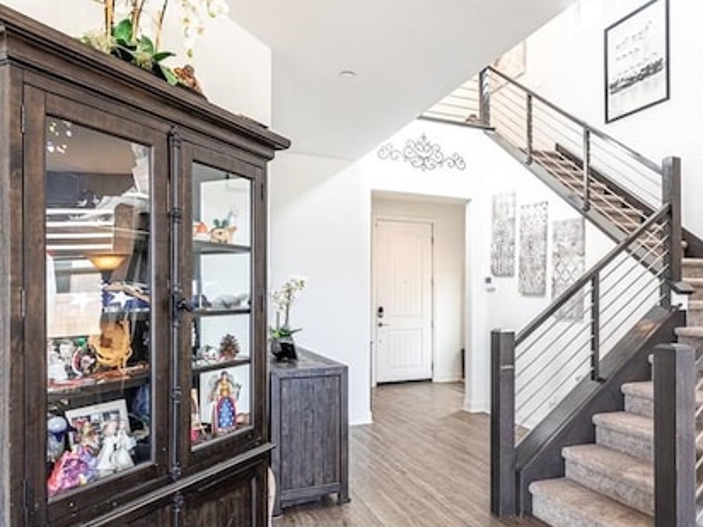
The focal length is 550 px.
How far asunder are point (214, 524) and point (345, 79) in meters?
2.54

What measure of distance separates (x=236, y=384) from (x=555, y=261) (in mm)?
3714

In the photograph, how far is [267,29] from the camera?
276 cm

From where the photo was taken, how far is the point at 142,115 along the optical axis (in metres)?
1.70

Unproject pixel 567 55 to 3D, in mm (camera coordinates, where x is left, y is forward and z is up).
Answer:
(-2374, 5936, 2273)

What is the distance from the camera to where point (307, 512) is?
3.41 meters

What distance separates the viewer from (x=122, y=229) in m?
1.74

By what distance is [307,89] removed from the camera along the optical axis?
361 cm

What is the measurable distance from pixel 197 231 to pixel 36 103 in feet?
2.26

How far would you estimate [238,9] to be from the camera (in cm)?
257

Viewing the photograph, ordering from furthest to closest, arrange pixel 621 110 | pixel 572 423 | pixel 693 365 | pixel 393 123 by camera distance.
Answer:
pixel 621 110 → pixel 393 123 → pixel 572 423 → pixel 693 365

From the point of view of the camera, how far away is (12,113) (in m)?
1.35

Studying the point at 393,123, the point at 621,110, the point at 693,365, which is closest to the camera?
the point at 693,365

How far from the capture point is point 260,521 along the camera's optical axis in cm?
220

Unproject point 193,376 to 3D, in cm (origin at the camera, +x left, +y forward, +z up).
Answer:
(54, 195, -39)

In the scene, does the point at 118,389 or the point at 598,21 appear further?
the point at 598,21

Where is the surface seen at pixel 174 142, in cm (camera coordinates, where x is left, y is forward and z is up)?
(54, 181, 37)

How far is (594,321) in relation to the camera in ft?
11.4

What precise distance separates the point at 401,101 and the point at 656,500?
280cm

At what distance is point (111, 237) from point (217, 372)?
65 centimetres

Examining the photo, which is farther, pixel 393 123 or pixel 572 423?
pixel 393 123

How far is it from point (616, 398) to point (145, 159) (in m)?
3.17

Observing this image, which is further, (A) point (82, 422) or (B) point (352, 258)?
(B) point (352, 258)
